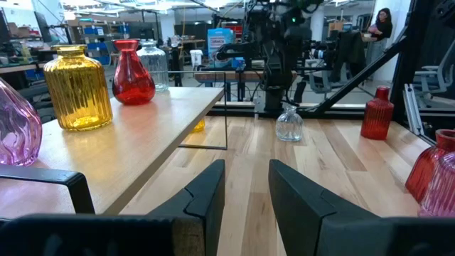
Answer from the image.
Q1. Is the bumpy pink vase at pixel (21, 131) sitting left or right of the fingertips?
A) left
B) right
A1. A)

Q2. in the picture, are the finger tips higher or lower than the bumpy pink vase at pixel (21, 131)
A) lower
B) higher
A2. A)

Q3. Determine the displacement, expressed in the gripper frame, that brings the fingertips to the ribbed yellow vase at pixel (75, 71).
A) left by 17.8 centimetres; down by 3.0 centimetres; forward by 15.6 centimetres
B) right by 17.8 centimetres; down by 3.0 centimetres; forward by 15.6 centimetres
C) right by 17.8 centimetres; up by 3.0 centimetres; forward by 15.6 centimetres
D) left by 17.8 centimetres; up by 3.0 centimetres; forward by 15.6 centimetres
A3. D)

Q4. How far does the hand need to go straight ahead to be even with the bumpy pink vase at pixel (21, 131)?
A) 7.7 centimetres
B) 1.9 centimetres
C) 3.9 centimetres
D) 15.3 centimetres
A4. A)

